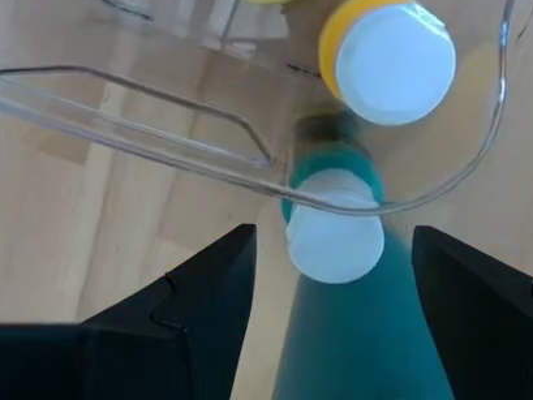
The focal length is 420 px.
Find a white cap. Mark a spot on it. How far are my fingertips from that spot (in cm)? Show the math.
Where the fingertips would meet: pixel (333, 243), depth ≈ 11.0 cm
White cap: pixel (396, 56), depth ≈ 9.3 cm
Forward = object depth - fingertip depth = 9.3 - 11.0 = -1.7 cm
Right of the fingertips ≈ 1.2 cm
Down from the fingertips ≈ -4.4 cm
Distance = sqrt(forward^2 + right^2 + down^2) = sqrt((-1.7)^2 + 1.2^2 + (-4.4)^2) = 4.9 cm
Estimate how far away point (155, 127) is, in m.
0.209
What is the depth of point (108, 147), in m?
0.214
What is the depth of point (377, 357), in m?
0.123
